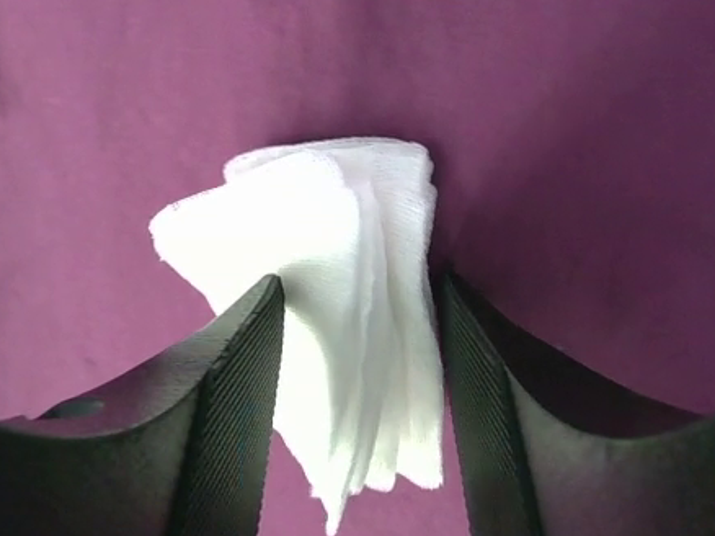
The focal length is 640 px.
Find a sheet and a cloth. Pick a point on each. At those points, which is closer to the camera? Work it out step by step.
Sheet: at (622, 13), depth: about 10.5 cm
Cloth: at (332, 216), depth: about 13.4 cm
Compare the depths: 10.5 < 13.4
Closer: sheet
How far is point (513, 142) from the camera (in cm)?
12.4
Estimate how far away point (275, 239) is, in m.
0.144
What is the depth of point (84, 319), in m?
0.251
